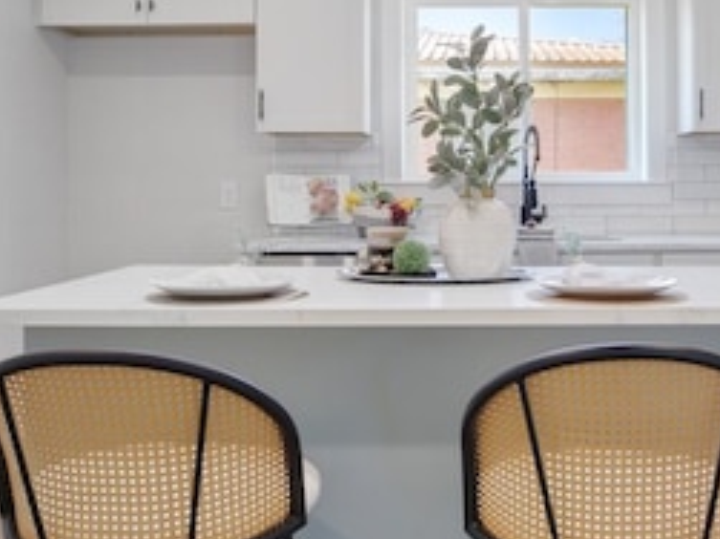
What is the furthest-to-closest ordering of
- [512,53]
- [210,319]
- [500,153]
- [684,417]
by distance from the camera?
[512,53] > [500,153] > [210,319] > [684,417]

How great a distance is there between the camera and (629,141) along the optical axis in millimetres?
4332

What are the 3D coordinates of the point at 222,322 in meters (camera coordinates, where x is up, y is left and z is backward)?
(-0.09, 0.23, -1.63)

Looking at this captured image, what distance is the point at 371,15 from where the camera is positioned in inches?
164

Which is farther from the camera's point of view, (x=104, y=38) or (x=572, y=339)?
(x=104, y=38)

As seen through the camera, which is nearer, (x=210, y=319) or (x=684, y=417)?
(x=684, y=417)

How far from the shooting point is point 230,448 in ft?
4.75

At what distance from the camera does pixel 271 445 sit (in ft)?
4.77

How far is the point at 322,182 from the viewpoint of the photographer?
4.29 m

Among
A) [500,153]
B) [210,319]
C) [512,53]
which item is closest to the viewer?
[210,319]

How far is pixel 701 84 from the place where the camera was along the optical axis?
388cm

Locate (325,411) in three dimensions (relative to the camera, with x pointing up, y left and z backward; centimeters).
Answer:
(-28, 6, -186)

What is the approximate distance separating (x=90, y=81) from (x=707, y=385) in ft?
12.3

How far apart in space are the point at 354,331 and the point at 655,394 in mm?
665

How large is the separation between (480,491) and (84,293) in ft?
2.93

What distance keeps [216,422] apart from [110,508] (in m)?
0.20

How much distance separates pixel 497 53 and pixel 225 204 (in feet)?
4.90

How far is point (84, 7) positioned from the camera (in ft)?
13.5

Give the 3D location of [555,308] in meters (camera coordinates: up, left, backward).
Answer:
(-0.07, -0.35, -1.61)

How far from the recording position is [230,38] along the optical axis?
14.4 feet

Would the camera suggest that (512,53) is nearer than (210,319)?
No

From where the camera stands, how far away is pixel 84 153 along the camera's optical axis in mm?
4506

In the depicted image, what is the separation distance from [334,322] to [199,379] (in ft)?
1.00
